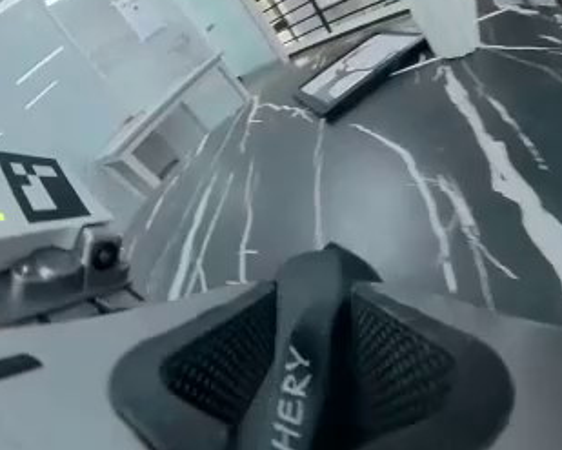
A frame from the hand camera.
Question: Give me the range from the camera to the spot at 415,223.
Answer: Approximately 17.3cm.

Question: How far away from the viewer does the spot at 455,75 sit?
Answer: Approximately 21.9cm.

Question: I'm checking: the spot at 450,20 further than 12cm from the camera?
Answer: Yes.

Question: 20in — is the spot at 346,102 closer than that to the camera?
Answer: Yes.

